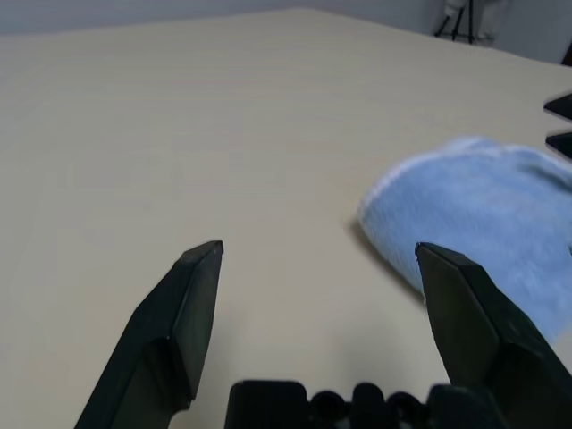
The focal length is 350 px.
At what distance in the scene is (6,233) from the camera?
0.752ft

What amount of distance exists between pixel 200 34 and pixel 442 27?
6.670 ft

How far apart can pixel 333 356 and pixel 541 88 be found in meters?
0.537

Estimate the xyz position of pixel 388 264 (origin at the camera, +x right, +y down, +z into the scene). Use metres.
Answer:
(0.063, 0.029, 0.216)

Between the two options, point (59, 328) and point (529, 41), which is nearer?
point (59, 328)

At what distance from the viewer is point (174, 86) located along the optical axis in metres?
0.451

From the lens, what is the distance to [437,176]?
20.9 centimetres

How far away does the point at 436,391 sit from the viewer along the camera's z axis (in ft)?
0.210

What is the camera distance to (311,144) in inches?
13.18

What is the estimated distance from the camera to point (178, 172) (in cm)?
29.0

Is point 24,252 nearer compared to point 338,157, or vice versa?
point 24,252

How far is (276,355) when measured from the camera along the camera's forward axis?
0.548ft

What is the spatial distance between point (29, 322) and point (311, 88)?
0.392m

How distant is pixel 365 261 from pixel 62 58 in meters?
0.576

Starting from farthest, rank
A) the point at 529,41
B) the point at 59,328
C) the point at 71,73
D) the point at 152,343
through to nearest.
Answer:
the point at 529,41 > the point at 71,73 > the point at 59,328 > the point at 152,343

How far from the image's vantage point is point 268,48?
607 millimetres

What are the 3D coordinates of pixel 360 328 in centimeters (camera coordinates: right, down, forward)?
(3.8, 5.7, 18.0)

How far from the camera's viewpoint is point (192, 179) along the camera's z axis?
11.16 inches

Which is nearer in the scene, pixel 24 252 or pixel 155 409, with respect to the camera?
pixel 155 409

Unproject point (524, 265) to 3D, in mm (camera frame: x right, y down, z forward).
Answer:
(123, 25, 181)

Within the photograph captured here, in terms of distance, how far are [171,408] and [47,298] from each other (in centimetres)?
15.0

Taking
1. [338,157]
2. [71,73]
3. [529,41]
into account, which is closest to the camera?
[338,157]

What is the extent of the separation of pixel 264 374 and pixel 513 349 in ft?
0.367
